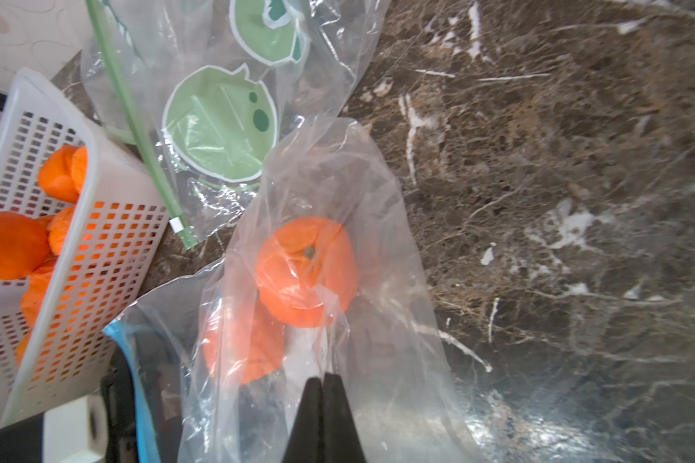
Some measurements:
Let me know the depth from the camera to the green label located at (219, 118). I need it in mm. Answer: 237 mm.
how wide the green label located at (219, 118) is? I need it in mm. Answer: 104 mm.
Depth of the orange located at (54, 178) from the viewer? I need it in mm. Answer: 334 mm.
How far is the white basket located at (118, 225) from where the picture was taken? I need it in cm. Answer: 26.3 cm.
